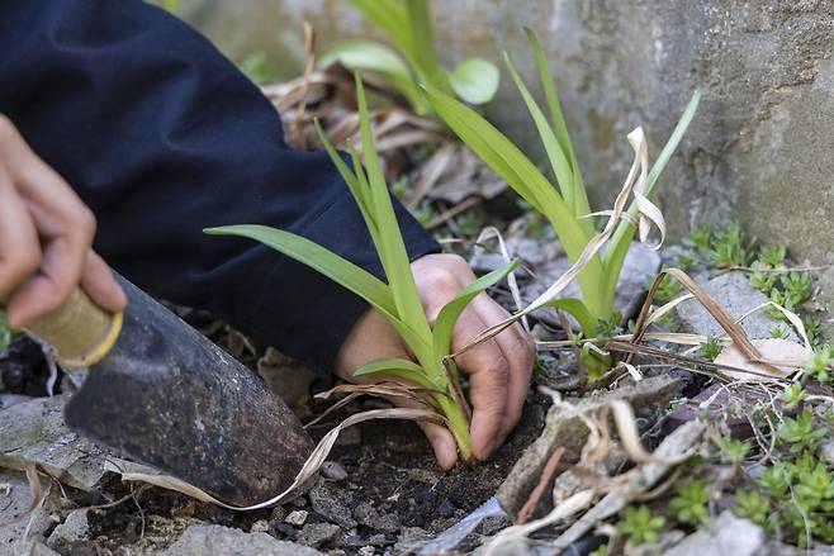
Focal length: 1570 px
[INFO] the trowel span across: 71 mm
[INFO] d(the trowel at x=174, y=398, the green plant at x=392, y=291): 138 mm
